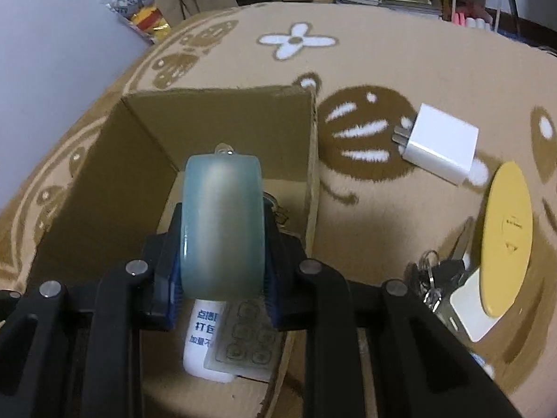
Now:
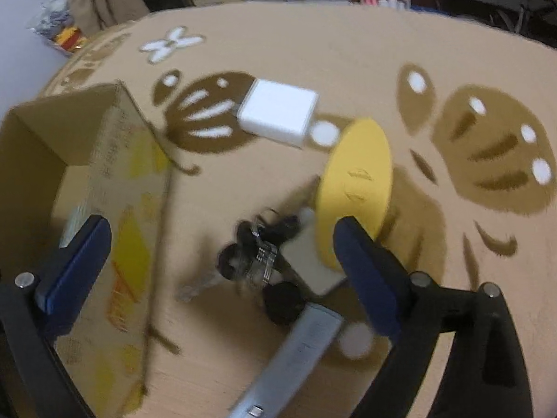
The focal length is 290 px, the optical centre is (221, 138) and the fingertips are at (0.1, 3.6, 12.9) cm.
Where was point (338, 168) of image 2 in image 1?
[495, 213]
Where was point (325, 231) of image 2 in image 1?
[488, 279]
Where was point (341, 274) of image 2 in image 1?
[494, 322]
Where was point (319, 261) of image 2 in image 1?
[483, 310]
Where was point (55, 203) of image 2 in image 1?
[162, 216]
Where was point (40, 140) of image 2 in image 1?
[153, 138]
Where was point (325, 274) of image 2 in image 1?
[486, 322]
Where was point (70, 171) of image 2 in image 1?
[181, 178]
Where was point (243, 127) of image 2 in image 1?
[404, 155]
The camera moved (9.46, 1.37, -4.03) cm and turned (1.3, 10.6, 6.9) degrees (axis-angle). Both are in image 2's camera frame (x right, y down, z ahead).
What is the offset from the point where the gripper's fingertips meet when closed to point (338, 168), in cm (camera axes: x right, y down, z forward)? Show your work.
Match in image 1: (495, 213)
Lens distortion: too large to triangulate
Estimated depth ≈ 21.4 cm
Right of the camera ≈ 9.2 cm
Down from the camera ≈ 2.3 cm
Offset = (right, down, depth) − fingertips = (9.2, 2.3, 21.4) − (0.1, 3.6, 12.9) = (9.1, -1.3, 8.5) cm
Between the fingers? no
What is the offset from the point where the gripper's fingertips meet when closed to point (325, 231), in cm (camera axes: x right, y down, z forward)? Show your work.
Match in image 1: (488, 279)
Lens distortion: too large to triangulate
Estimated depth ≈ 18.1 cm
Right of the camera ≈ 7.0 cm
Down from the camera ≈ 6.3 cm
Offset = (right, down, depth) − fingertips = (7.0, 6.3, 18.1) − (0.1, 3.6, 12.9) = (6.9, 2.7, 5.2) cm
Between the fingers? no
